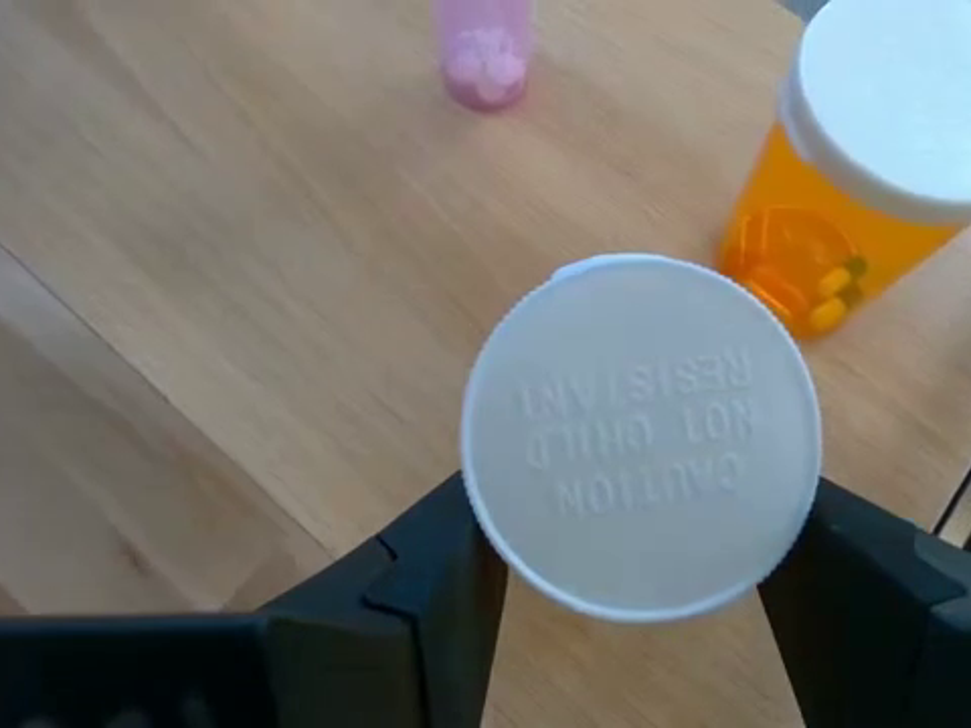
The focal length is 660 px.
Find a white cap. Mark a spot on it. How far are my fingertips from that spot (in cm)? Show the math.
Where the fingertips would meet: at (631, 478), depth ≈ 10.9 cm
White cap: at (644, 433), depth ≈ 8.0 cm
Ahead = object depth − fingertip depth = 8.0 − 10.9 = -2.9 cm
Right of the fingertips ≈ -0.1 cm
Down from the fingertips ≈ -1.0 cm
Distance = √(ahead² + right² + down²) = √((-2.9)² + (-0.1)² + (-1.0)²) = 3.1 cm
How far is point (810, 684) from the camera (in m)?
0.081
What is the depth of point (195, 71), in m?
0.172
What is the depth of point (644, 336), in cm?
8.1
